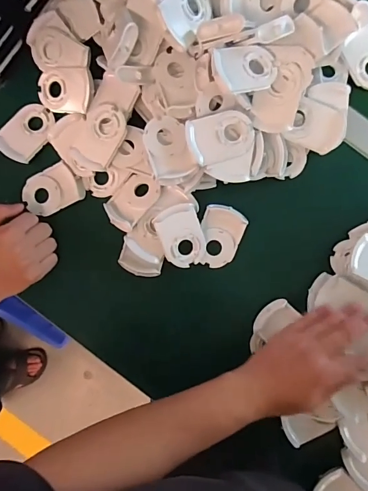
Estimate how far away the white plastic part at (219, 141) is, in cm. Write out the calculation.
Edge pixels: (188, 147), (254, 129)
True size ~ 8.3 cm
Apparent size = sqrt((254 - 188)**2 + (147 - 129)**2) = 68 px
Focal length ~ 380 px
Distance from the camera = focal length * true size / apparent size = 380 * 8.3 / 68 = 46.4 cm
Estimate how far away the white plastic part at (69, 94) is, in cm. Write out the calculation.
Edge pixels: (38, 92), (93, 92)
True size ~ 7.6 cm
Apparent size = 93 - 38 = 55 px
Distance from the camera = focal length * true size / apparent size = 380 * 7.6 / 55 = 52.5 cm
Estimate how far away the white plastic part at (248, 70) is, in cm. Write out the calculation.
Edge pixels: (212, 69), (277, 69)
True size ~ 7.8 cm
Apparent size = 277 - 212 = 65 px
Distance from the camera = focal length * true size / apparent size = 380 * 7.8 / 65 = 45.6 cm
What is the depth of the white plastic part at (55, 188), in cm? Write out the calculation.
Edge pixels: (26, 208), (81, 179)
True size ~ 8.6 cm
Apparent size = sqrt((81 - 26)**2 + (208 - 179)**2) = 62 px
Distance from the camera = focal length * true size / apparent size = 380 * 8.6 / 62 = 52.7 cm
